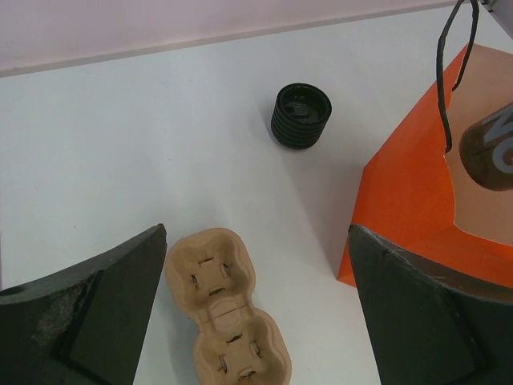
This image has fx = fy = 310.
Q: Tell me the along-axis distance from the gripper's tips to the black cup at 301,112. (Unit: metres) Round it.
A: Around 0.35 m
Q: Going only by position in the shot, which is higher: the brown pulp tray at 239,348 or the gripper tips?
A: The gripper tips
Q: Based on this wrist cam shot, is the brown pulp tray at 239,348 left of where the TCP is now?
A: Yes
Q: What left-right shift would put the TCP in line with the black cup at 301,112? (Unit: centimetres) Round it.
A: Right 7 cm
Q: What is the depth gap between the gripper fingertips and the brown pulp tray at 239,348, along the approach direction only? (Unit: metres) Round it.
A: Around 0.02 m
